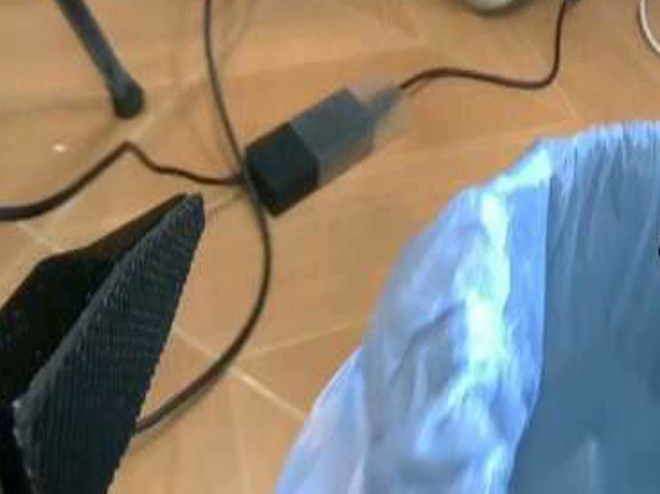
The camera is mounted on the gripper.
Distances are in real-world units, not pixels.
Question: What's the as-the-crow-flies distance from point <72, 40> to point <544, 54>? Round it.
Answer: 55 centimeters.

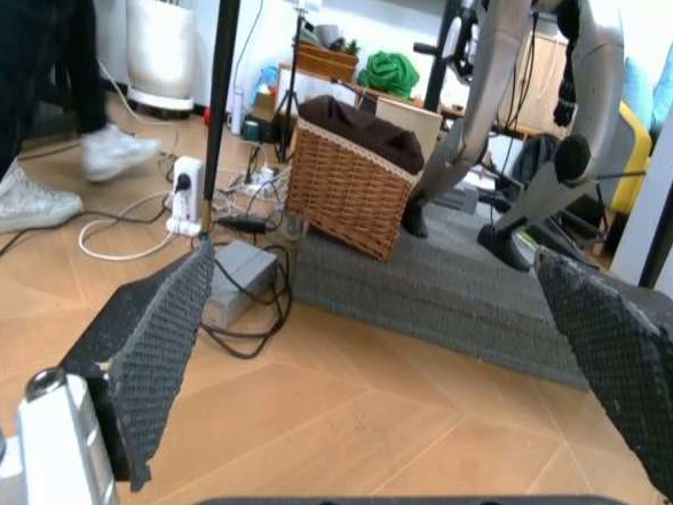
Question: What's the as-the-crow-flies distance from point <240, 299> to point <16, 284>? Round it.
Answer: 45 centimeters.

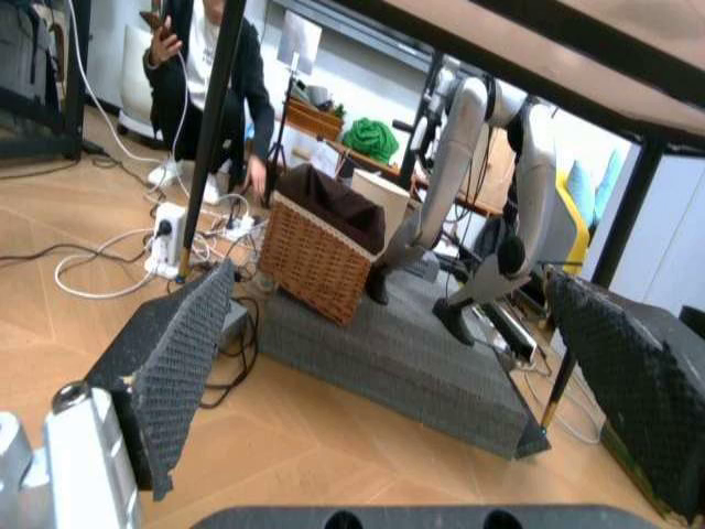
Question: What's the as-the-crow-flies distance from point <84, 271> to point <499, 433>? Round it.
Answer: 120 centimeters.

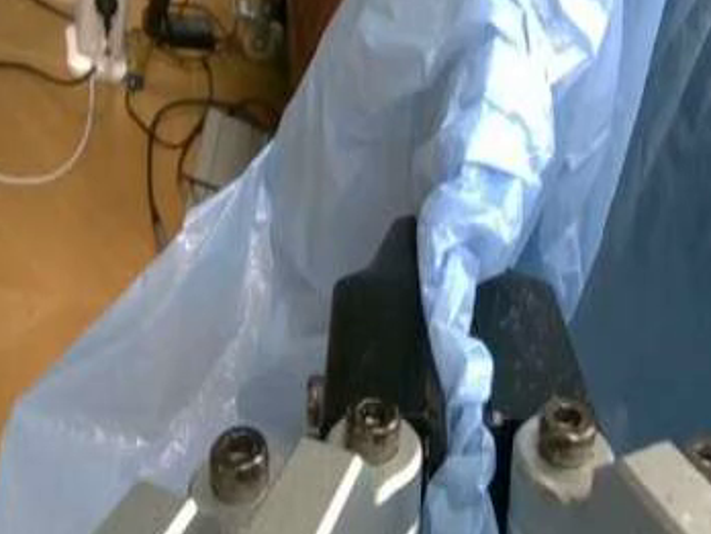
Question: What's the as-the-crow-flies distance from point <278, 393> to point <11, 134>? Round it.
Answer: 103 centimeters.

